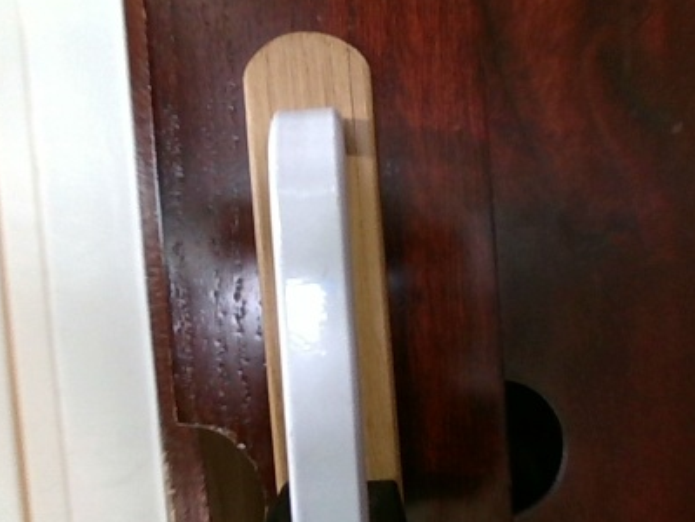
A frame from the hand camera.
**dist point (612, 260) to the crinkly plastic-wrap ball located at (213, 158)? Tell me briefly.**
I don't see any crinkly plastic-wrap ball in this image.

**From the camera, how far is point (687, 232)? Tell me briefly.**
Around 18.3 cm.

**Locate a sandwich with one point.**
There isn't a sandwich in this view.

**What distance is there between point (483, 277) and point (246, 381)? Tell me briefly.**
Close to 6.0 cm.

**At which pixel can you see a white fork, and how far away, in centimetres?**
This image doesn't seem to have a white fork in it.

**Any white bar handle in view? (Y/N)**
Y

